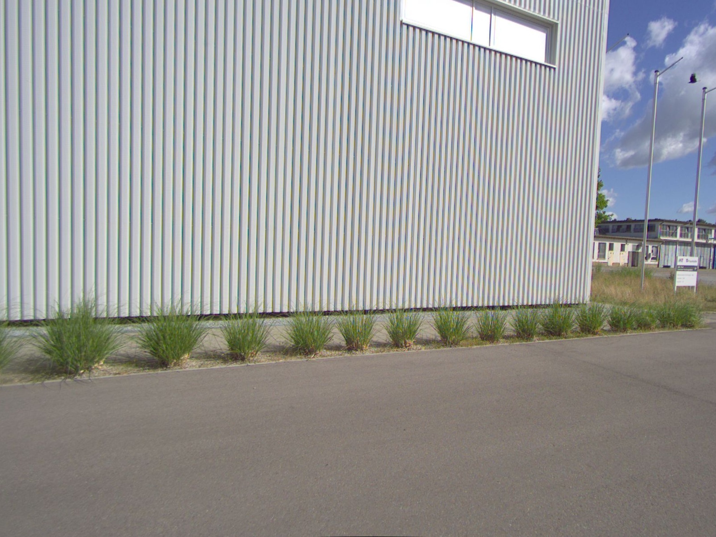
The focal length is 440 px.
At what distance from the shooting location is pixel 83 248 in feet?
22.0

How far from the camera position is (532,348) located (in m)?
6.32

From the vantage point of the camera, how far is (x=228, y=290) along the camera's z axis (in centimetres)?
757

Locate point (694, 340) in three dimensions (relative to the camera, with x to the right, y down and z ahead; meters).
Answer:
(5.75, 1.18, 7.31)

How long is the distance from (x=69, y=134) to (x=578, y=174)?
10.7 m

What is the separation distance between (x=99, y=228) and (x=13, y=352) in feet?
7.48

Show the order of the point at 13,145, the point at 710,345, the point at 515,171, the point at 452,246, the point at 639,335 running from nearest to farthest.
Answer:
the point at 13,145 < the point at 710,345 < the point at 639,335 < the point at 452,246 < the point at 515,171

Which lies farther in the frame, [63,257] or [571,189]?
[571,189]

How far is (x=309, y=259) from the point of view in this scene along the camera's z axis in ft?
26.7

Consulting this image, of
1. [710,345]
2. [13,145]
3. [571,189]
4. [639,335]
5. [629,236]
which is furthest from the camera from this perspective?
[629,236]

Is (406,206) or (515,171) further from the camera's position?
(515,171)

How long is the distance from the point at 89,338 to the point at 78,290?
7.90 ft

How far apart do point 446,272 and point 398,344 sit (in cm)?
368

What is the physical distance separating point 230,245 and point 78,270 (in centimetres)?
219

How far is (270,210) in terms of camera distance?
25.6 feet

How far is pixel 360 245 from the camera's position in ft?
28.1

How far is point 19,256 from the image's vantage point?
6337 mm

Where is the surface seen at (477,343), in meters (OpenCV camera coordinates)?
(1.81, 1.08, 6.56)

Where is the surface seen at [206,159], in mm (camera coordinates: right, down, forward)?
(-2461, -1705, 7288)

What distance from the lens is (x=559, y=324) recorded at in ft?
24.5

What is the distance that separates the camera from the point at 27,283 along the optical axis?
253 inches

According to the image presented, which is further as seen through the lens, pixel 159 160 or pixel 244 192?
pixel 244 192

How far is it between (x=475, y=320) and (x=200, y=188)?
4913mm
